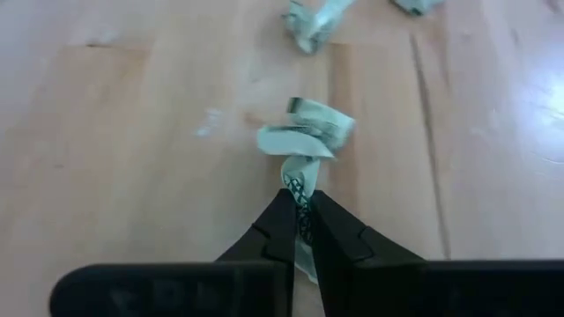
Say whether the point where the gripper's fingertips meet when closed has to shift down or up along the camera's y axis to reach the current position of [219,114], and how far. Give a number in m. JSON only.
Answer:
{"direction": "up", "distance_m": 0.038}

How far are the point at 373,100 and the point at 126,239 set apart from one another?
11.9cm

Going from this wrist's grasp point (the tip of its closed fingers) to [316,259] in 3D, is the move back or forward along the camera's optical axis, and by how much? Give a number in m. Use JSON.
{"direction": "back", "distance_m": 0.021}

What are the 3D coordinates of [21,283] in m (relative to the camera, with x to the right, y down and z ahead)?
(-0.091, 0.045, 0.102)

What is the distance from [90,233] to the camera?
0.356 feet

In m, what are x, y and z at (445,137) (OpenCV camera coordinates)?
(0.074, -0.009, 0.127)

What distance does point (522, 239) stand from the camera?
11.1cm

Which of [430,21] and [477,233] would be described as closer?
[477,233]

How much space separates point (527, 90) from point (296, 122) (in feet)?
0.378

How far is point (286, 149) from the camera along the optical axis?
118 mm

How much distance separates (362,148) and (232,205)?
60 millimetres

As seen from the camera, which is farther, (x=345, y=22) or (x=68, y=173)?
(x=345, y=22)

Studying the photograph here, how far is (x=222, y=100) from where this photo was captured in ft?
0.433

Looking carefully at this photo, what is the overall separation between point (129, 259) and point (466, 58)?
0.178 metres

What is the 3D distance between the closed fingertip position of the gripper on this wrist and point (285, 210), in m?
0.024

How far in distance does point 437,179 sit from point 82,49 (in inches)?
6.94

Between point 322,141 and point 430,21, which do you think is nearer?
point 322,141

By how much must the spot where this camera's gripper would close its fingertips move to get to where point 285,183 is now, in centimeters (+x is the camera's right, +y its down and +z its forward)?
(-0.8, -0.8, 0.6)

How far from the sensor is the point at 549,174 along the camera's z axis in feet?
0.399

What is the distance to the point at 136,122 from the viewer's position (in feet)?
0.416

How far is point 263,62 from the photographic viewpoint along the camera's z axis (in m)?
0.141

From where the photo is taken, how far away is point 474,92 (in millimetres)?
137

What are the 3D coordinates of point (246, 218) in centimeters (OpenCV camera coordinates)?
(-1.3, 2.4, 11.2)

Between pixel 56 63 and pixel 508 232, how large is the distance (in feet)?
0.698

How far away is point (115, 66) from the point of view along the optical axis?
138mm
